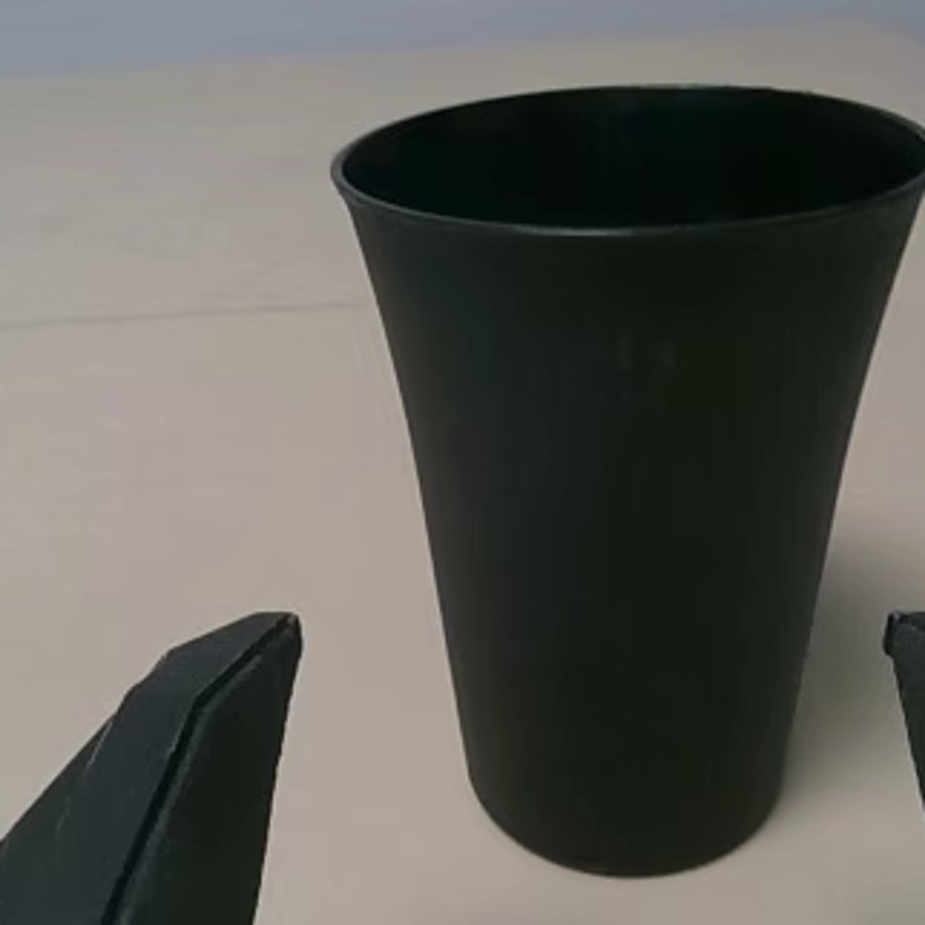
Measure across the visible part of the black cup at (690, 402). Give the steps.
Physical span ≈ 13.0 cm
Endpoints: (619, 87), (778, 785)
Span in pixels = √((778 - 619)² + (785 - 87)²) = 716 px
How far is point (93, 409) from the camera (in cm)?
40.2
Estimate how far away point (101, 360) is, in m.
0.439
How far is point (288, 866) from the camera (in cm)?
21.6
